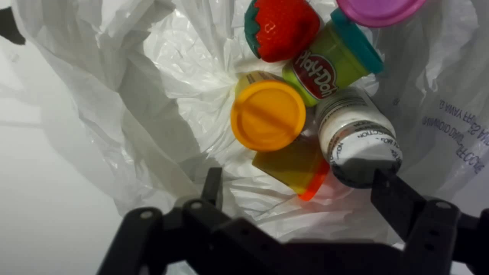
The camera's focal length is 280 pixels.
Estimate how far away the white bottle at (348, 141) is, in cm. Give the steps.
Real size: about 4.3 cm
Edges: (324, 156), (387, 119)
Size in the image = sqrt((387 - 324)^2 + (156 - 119)^2) = 73 px
Depth = focal length * real size / size in the image = 280 * 4.3 / 73 = 16.5 cm
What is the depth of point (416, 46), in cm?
18.4
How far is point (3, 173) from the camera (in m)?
0.337
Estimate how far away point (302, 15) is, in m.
0.179
